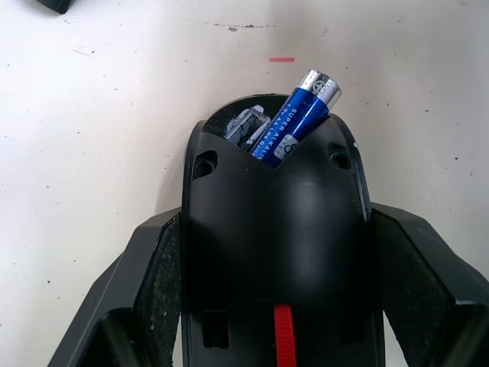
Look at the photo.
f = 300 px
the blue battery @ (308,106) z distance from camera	9.2 centimeters
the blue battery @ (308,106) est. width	1.2 centimeters
